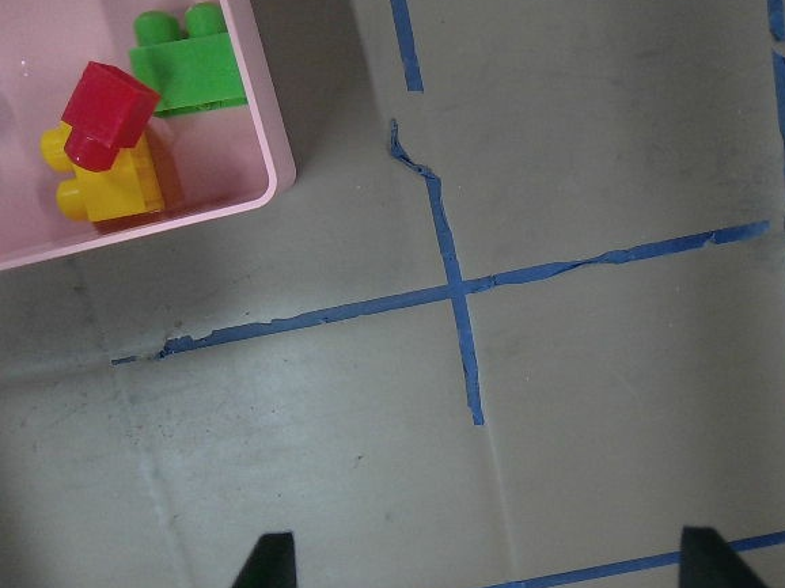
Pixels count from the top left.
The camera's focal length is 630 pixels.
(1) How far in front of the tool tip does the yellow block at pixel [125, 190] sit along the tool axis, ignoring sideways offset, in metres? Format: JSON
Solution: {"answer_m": 0.246}
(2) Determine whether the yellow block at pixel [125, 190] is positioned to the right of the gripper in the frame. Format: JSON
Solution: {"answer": false}
